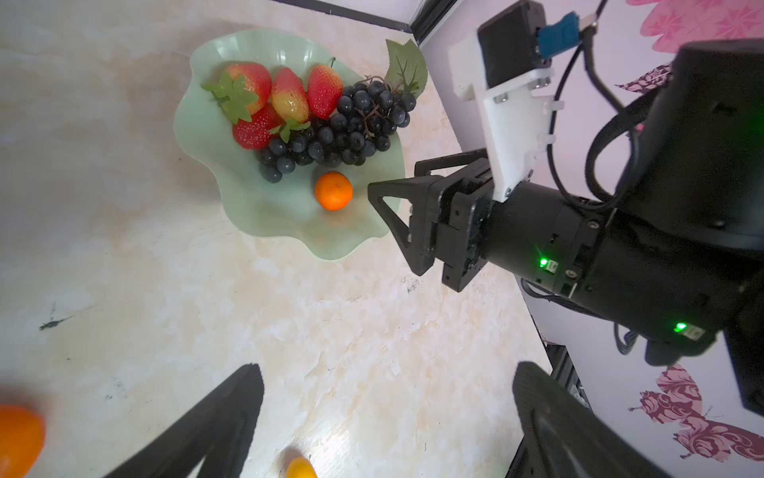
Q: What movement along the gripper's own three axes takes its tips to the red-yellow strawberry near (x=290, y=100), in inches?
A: left 3.5, then up 2.9, then forward 8.8
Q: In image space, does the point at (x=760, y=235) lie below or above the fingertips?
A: above
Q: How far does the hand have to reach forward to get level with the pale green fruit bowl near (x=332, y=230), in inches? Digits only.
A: 7.3
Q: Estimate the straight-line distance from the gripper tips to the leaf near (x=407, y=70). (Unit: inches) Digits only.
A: 12.5
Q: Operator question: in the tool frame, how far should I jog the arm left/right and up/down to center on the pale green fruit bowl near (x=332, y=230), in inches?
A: left 2.1, then down 1.5
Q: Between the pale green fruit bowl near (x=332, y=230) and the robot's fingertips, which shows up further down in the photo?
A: the robot's fingertips
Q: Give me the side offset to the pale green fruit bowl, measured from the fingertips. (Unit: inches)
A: left 2.1
